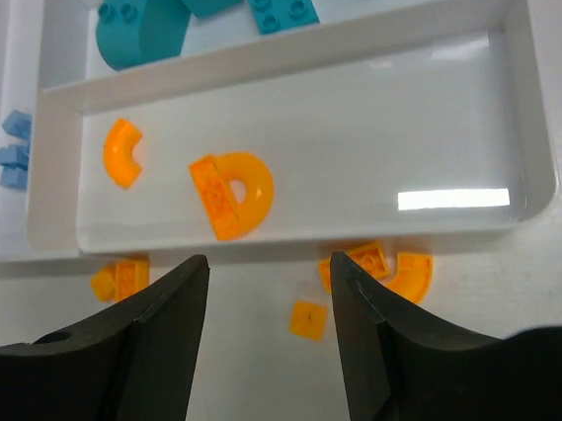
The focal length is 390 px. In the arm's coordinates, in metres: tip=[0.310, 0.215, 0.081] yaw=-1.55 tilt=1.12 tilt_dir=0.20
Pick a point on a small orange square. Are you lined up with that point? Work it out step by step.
Small orange square: pixel (308, 319)
Going straight down, the gripper lands at: (311, 270)
Offset right in the image ≈ 0.000 m
Offset up in the image ≈ -0.024 m
Image right, in the arm's axes = (cos(yaw), sin(yaw)) = (cos(-1.55), sin(-1.55)) = (0.021, -1.000)
Image up, in the arm's axes = (-sin(yaw), cos(yaw)) = (1.000, 0.021)
Move = offset right · image right + offset up · image up = 0.000 · (0.021, -1.000) + (-0.024) · (1.000, 0.021) = (-0.024, -0.001) m
Target = tip + move = (0.310, 0.215) + (-0.024, -0.001) = (0.286, 0.214) m
Distance to move = √((-0.024)² + (-0.001)²) = 0.024 m
Lined up (within 0.02 m)? 0.024 ≥ 0.02, so no
